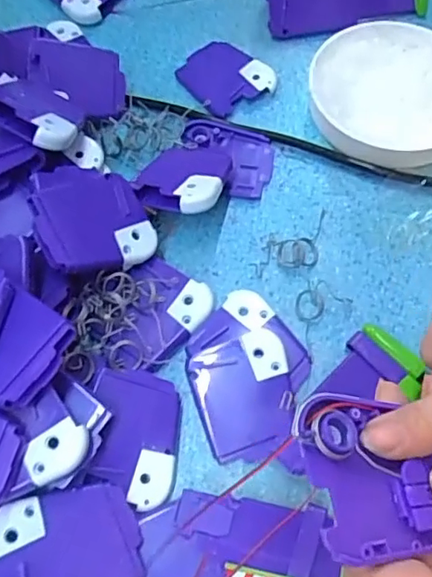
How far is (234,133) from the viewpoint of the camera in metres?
0.36

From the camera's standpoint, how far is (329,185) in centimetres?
34.5

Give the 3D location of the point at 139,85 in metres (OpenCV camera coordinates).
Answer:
(-0.054, -0.144, 0.388)

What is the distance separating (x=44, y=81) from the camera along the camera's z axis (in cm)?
34.5

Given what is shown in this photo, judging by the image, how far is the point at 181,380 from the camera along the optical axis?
0.30 metres

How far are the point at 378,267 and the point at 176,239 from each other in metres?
0.12

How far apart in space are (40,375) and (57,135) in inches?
5.31

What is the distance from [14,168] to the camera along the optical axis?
0.30 meters

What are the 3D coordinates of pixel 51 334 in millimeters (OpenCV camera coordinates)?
(-72, 20, 246)

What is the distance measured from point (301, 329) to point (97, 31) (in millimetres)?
266

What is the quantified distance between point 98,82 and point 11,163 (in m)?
0.10

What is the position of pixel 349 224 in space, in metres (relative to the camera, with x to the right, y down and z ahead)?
(0.081, -0.039, 0.334)

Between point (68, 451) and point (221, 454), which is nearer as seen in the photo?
point (68, 451)

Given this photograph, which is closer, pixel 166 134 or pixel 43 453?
pixel 43 453

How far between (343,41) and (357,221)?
0.12 metres

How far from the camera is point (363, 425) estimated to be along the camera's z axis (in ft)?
0.64

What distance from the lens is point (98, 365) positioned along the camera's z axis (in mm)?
292

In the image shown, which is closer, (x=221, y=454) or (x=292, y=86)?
(x=221, y=454)

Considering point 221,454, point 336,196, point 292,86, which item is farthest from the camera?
point 292,86

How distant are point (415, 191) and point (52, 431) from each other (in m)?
0.24

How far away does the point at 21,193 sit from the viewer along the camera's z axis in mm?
312

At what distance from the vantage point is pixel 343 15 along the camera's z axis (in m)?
0.39

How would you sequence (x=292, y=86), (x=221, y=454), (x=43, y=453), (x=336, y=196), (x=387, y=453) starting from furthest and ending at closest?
(x=292, y=86)
(x=336, y=196)
(x=221, y=454)
(x=43, y=453)
(x=387, y=453)
